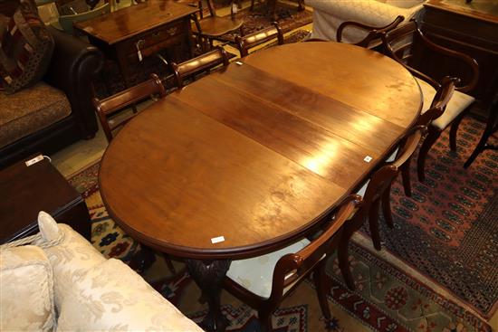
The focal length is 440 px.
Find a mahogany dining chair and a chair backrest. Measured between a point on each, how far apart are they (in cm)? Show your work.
Mahogany dining chair: pixel (374, 200), depth ≈ 201.6 cm
Chair backrest: pixel (312, 250), depth ≈ 153.7 cm
Offset across the image ≈ 37.3 cm
Depth offset = 201.6 - 153.7 = 47.9 cm
Straight-line distance = √(offset across the image² + depth offset²) = √(37.3² + 47.9²) = 60.7 cm
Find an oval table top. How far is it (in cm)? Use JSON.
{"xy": [256, 150], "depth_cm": 193.7}
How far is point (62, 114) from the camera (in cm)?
296.4
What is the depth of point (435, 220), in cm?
260.3
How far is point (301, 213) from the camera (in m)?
1.678
